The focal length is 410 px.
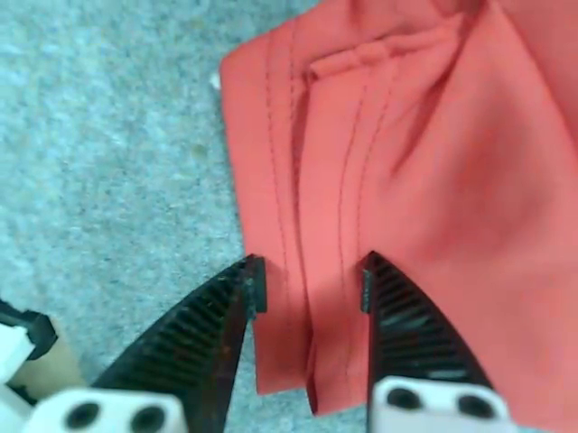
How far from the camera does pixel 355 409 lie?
0.152m

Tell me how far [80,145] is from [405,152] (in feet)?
0.280

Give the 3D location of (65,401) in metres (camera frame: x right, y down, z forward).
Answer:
(-0.039, 0.034, 0.073)

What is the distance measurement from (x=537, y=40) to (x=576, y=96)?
0.66 inches

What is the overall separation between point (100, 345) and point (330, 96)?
0.368 feet

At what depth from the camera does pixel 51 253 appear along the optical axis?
12.5cm

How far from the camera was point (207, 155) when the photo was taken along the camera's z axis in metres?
0.109

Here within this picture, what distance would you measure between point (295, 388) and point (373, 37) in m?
0.113

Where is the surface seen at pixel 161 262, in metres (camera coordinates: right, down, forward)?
(-0.037, 0.016, 0.125)

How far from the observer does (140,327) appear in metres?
0.137

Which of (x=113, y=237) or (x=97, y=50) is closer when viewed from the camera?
(x=97, y=50)

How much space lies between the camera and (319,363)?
0.441 feet

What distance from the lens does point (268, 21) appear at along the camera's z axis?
9.4cm

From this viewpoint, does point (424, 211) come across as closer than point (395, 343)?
No

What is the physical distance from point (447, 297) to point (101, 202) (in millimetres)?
105

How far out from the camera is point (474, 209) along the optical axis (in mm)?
114

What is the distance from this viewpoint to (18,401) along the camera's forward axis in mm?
120

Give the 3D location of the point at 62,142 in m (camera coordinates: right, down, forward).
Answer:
(-0.058, -0.018, 0.108)

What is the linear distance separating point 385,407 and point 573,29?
0.291 ft

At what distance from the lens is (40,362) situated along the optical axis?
146 millimetres
